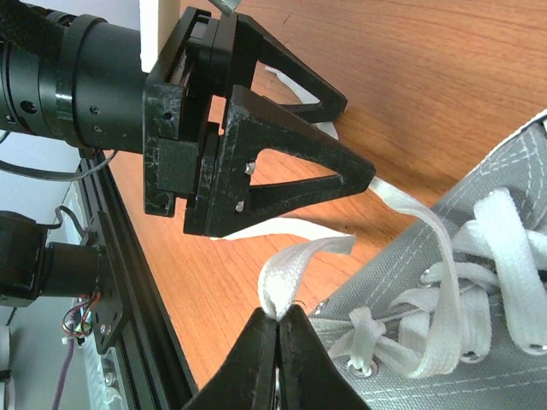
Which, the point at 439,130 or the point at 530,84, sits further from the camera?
the point at 439,130

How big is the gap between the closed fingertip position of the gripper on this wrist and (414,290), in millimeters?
44

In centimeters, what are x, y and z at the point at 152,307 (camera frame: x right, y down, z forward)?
(-12.2, 10.4, 33.6)

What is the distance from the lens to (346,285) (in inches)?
5.19

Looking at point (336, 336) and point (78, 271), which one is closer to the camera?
point (336, 336)

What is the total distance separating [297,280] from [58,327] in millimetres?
543

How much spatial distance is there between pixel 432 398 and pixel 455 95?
13.8 centimetres

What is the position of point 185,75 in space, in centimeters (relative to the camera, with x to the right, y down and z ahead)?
(-3.4, -5.0, 13.0)

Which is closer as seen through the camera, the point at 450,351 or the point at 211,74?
the point at 450,351

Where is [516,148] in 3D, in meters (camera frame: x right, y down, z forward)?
(0.081, -0.019, 0.111)

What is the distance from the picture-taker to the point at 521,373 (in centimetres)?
9.3

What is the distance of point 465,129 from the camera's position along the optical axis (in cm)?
16.0

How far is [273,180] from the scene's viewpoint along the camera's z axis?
0.799 ft

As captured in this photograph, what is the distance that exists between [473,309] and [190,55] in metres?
0.140

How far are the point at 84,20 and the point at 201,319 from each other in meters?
0.211

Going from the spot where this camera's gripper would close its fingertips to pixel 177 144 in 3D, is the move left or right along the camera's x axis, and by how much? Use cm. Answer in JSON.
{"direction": "left", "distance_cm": 3.7}

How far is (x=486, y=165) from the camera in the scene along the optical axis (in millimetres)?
116

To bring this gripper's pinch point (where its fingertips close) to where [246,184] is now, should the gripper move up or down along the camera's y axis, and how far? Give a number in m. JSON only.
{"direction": "up", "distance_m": 0.042}

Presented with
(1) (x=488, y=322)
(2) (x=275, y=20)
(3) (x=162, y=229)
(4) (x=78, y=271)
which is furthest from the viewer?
(4) (x=78, y=271)

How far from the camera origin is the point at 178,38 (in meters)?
0.140

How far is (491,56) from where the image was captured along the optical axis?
0.159 metres

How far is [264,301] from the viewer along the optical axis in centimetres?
8.4

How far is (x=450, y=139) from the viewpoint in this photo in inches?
6.43

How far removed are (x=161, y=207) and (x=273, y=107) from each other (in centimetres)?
6.5

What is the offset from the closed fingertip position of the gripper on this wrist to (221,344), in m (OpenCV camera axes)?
(-0.039, 0.068, 0.146)

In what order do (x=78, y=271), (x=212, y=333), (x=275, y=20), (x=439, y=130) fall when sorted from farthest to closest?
(x=78, y=271)
(x=275, y=20)
(x=212, y=333)
(x=439, y=130)

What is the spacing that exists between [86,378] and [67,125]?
0.359 m
